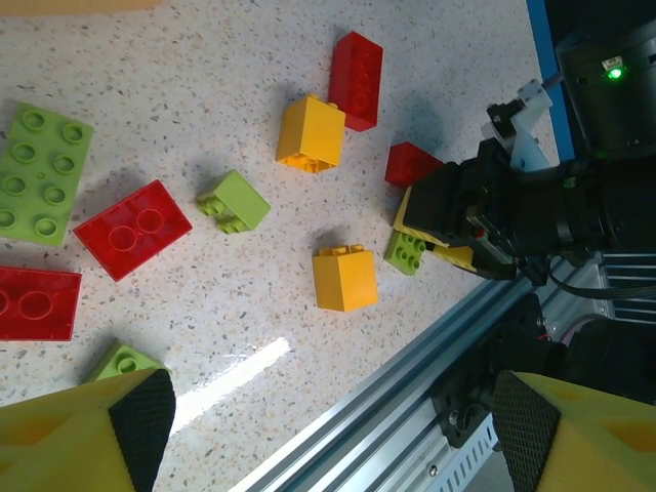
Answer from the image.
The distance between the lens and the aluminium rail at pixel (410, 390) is 35.1cm.
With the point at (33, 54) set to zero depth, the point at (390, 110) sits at 14.6cm.
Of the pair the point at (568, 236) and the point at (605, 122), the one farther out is the point at (568, 236).
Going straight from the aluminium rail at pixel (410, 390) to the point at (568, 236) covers 19.1cm.
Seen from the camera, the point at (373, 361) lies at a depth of 32.4cm.
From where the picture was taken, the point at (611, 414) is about 6.9cm away.
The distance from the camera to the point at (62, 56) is 20.3cm.
